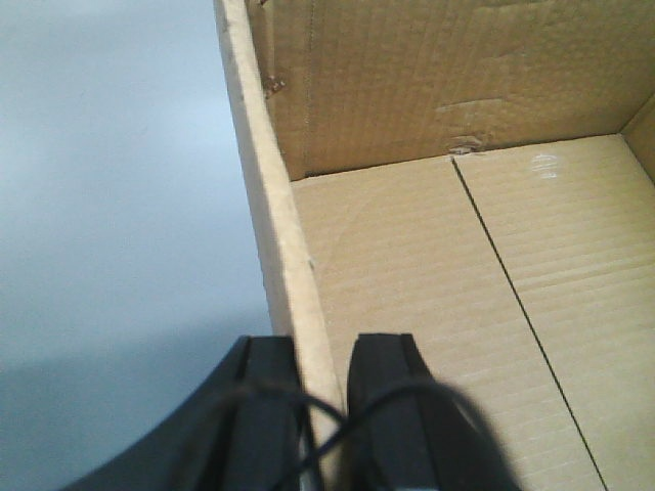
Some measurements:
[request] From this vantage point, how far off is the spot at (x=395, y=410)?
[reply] 3.3 inches.
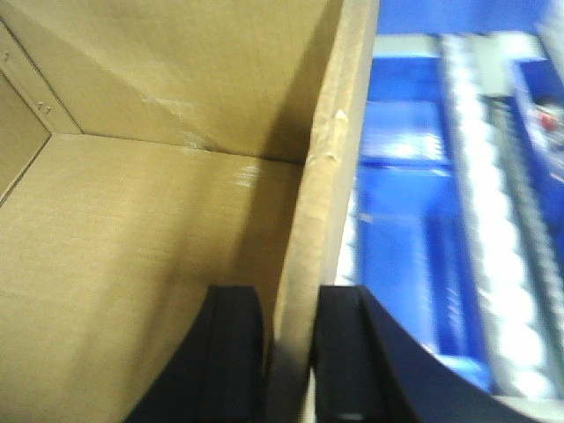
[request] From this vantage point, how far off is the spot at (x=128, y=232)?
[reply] 13.4 inches.
